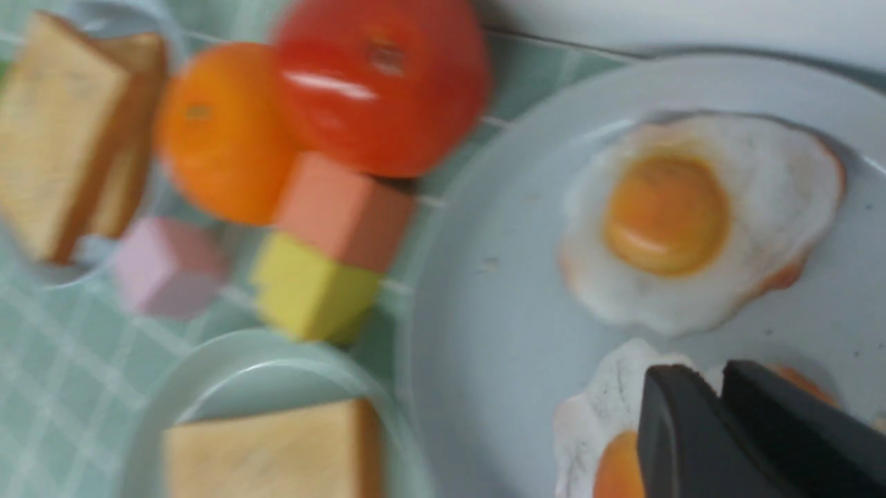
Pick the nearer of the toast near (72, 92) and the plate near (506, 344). plate
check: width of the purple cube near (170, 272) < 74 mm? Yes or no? yes
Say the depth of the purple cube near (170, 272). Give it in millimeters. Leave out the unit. 298
